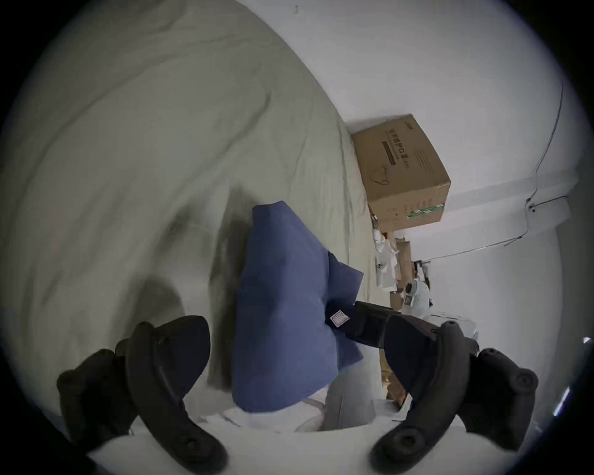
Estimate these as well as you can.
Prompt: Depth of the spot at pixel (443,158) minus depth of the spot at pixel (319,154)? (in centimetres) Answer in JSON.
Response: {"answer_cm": 76.3}

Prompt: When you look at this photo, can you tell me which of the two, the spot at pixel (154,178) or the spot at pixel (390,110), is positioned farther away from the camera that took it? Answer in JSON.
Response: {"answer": "spot at pixel (390,110)"}

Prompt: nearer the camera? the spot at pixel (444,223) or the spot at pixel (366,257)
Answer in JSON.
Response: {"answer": "spot at pixel (366,257)"}

